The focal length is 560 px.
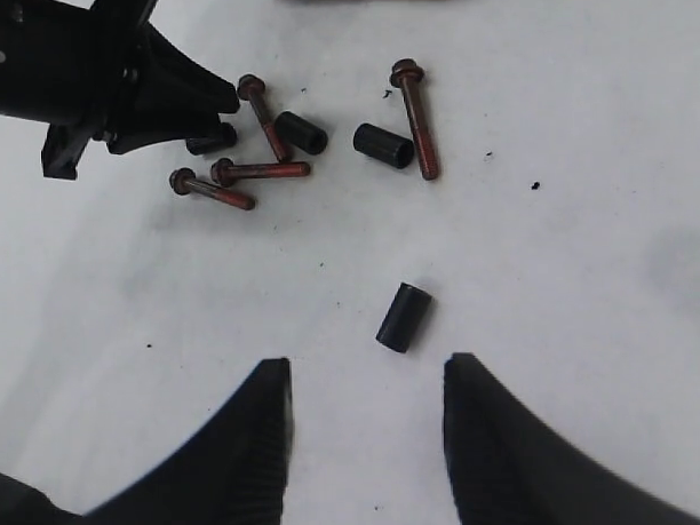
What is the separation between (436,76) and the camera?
332 millimetres

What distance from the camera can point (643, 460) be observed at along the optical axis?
241 millimetres

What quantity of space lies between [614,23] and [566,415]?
7.84 inches

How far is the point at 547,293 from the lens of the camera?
274 millimetres

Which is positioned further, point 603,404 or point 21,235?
point 21,235

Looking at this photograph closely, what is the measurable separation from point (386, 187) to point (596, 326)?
0.14m

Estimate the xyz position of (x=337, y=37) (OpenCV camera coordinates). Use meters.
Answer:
(-0.008, -0.154, 0.378)

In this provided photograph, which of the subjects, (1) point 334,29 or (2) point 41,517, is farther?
(2) point 41,517

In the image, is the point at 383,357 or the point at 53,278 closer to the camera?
the point at 383,357

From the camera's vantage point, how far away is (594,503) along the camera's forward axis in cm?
6.7

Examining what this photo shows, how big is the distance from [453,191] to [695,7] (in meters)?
0.15

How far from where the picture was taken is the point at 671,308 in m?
0.25

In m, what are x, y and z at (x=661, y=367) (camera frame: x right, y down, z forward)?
(0.135, 0.045, 0.244)

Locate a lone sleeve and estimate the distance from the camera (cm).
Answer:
(403,317), 29.2 cm

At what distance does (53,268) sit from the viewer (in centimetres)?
48.3

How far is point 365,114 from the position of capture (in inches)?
13.88

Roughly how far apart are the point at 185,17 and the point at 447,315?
34.5cm

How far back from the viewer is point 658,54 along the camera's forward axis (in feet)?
0.89
